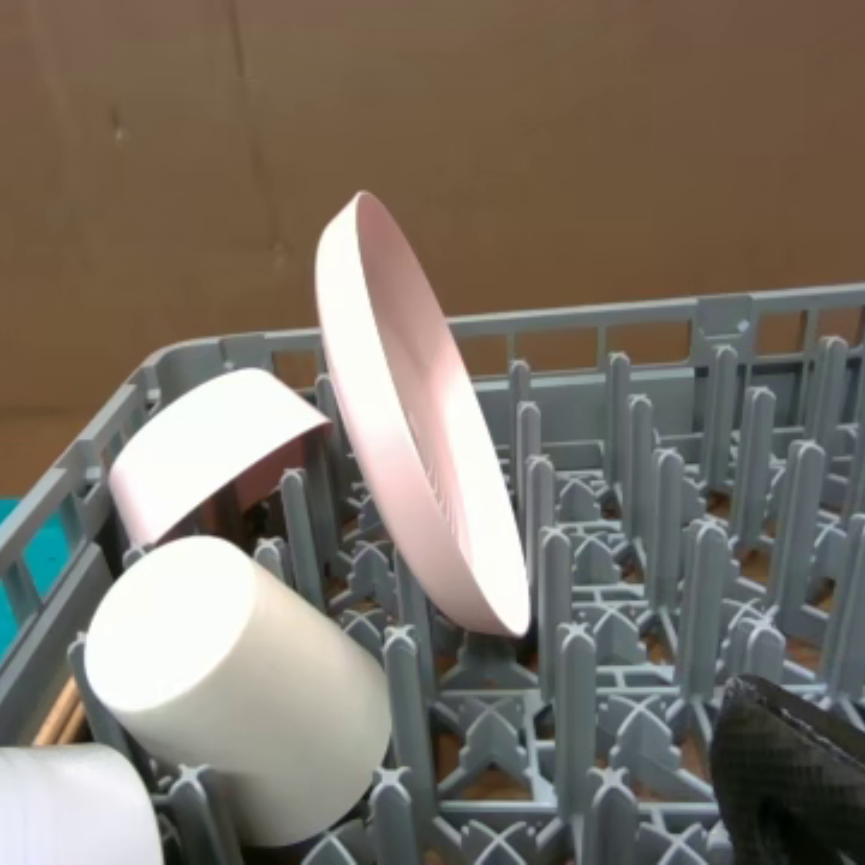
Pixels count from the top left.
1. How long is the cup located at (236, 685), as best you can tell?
10.0 cm
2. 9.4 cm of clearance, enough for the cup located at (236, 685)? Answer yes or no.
yes
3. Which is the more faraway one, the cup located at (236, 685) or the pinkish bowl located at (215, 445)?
the pinkish bowl
